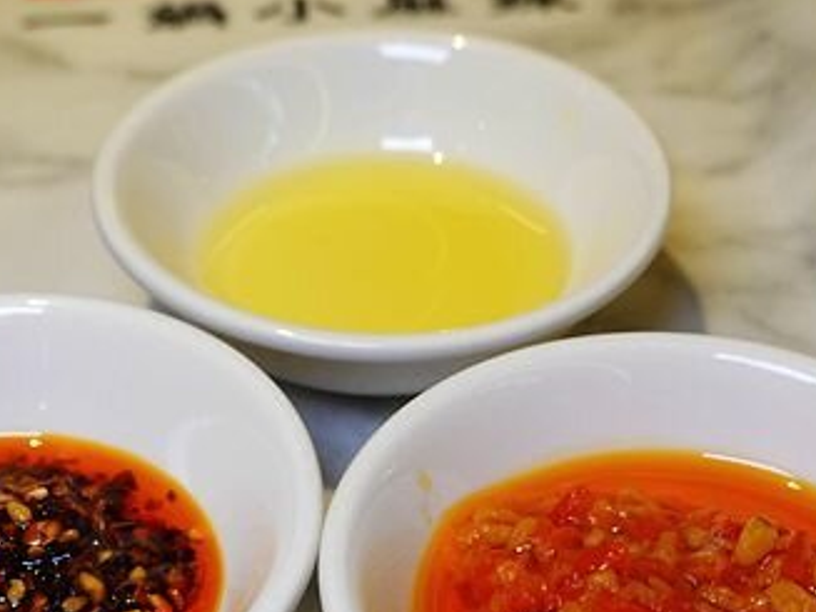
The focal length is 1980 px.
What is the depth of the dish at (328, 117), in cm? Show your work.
Edges: (91, 204), (670, 204)
Actual span ≈ 10.1 cm
Span in the image = 670 - 91 = 579 px
Distance from the camera = focal length * actual span / span in the image = 1980 * 10.1 / 579 = 34.5 cm
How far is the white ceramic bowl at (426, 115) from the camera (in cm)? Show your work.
Edges: (92, 212), (670, 212)
Actual span ≈ 10.1 cm
Span in the image = 670 - 92 = 578 px
Distance from the camera = focal length * actual span / span in the image = 1980 * 10.1 / 578 = 34.6 cm
